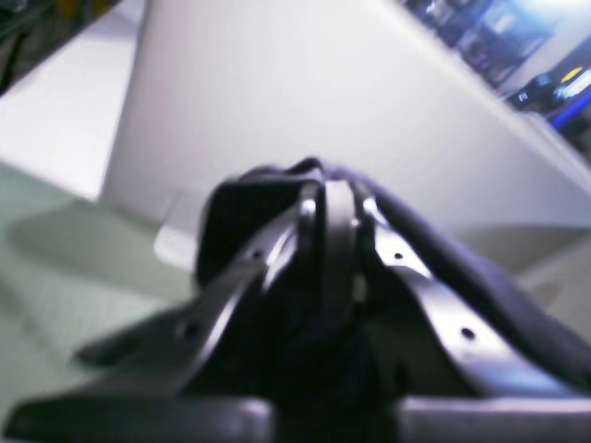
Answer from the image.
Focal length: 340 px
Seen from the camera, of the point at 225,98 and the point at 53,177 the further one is the point at 53,177.
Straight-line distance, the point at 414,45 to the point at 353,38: 7.0 centimeters.
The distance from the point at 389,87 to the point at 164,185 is 35.5 centimeters.
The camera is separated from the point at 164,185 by 53.0 centimeters.
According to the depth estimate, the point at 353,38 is 36.7 centimeters from the camera.
